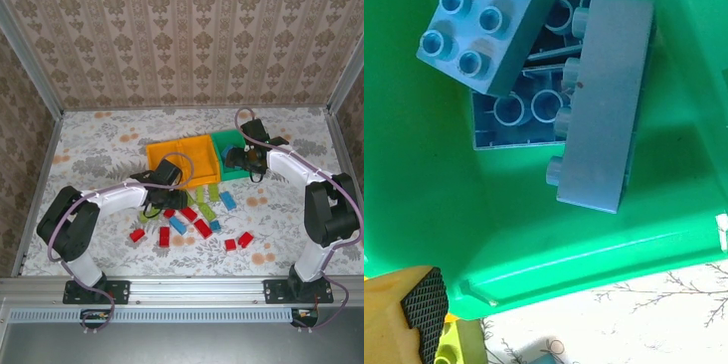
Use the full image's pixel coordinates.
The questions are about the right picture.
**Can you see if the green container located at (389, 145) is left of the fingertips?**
yes

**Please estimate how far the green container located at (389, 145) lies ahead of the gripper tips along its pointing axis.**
It's 46 millimeters.

